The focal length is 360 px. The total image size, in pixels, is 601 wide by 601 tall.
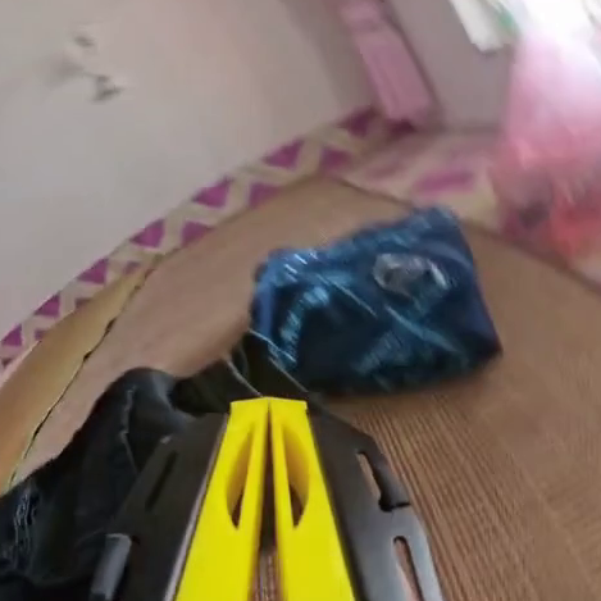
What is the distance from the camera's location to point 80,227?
9.630ft

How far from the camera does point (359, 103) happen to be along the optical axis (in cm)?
299.6

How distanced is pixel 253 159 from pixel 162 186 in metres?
0.791

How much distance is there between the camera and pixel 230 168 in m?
3.008

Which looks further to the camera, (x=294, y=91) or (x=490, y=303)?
(x=294, y=91)

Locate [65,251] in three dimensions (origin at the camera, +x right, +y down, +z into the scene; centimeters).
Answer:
(-213.0, -56.4, 297.6)

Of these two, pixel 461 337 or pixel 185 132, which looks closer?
pixel 461 337

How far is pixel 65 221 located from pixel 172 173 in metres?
1.066

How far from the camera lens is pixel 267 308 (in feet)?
2.367

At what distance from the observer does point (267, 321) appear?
0.689 m

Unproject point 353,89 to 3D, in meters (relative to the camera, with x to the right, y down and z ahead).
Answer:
(0.475, -1.837, 2.950)

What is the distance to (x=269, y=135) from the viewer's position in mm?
2973

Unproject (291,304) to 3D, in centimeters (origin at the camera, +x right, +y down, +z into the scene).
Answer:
(-1.6, 0.6, 68.7)

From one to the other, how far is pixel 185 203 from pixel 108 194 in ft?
2.269

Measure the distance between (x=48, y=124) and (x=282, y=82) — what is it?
200.5 cm

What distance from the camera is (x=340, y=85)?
115.25 inches

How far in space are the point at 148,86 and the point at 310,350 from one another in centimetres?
307.1

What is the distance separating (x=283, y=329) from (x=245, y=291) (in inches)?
26.95

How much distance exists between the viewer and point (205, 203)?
3053mm

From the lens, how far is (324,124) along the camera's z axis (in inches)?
118.50

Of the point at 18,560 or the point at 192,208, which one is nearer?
the point at 18,560
